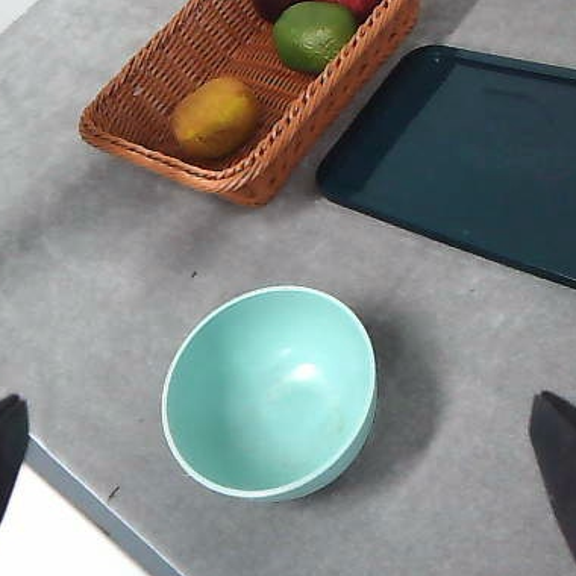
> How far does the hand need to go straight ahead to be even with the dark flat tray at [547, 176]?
32.6 cm.
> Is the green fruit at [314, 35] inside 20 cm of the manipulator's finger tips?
No.
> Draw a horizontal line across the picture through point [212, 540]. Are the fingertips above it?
Yes.
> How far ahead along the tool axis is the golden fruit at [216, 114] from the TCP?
41.6 cm.
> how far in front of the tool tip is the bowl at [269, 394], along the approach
25.2 cm.
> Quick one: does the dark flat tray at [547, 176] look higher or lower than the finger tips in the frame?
Higher.
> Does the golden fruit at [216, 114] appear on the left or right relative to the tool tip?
Left.
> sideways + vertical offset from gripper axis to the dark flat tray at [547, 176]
17.4 cm to the right and 4.3 cm down.
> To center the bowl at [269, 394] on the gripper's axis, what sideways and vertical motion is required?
0.6 cm to the left and 16.0 cm down.
